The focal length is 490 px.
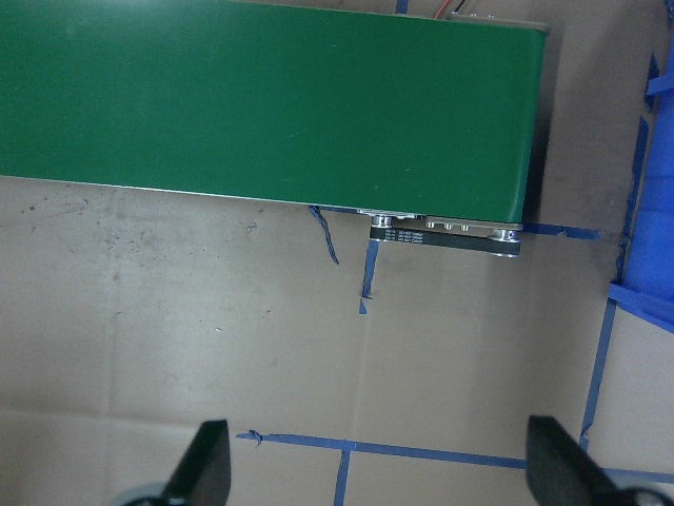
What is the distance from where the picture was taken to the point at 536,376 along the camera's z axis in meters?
0.49

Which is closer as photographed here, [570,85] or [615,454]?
[570,85]

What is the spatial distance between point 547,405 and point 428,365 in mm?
127

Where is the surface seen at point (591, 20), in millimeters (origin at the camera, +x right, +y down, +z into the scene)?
(229, -211, 443)

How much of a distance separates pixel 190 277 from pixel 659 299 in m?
0.42

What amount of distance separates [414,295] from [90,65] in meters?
0.34

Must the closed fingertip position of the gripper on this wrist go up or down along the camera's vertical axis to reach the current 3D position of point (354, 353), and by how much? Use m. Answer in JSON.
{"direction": "down", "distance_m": 0.042}

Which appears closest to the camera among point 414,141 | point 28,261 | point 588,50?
point 414,141

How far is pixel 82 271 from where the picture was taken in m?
0.48

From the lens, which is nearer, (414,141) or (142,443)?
(414,141)

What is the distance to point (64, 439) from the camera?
19.77 inches

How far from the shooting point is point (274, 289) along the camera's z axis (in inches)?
18.89

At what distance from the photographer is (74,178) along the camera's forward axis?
397mm

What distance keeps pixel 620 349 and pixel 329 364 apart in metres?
0.29

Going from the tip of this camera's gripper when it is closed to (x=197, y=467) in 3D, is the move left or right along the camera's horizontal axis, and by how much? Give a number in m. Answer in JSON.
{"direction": "left", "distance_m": 0.046}

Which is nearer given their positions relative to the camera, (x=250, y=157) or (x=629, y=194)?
(x=250, y=157)

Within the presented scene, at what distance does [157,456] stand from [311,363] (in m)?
0.19

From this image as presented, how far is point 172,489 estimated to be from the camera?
11.1cm

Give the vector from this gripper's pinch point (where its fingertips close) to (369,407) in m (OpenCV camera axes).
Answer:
(0.018, 0.098, 0.334)

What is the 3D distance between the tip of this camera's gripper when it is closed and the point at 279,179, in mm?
269

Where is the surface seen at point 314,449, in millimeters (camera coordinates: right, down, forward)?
(-25, 201, 500)

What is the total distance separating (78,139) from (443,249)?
33.3 cm

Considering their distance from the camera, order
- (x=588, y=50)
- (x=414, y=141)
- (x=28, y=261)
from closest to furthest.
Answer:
(x=414, y=141) → (x=588, y=50) → (x=28, y=261)

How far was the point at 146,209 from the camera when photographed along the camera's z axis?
1.544ft

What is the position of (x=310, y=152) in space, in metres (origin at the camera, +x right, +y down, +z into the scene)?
(-0.023, -0.081, 0.393)

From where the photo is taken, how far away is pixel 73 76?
38.9 centimetres

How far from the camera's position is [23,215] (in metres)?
0.47
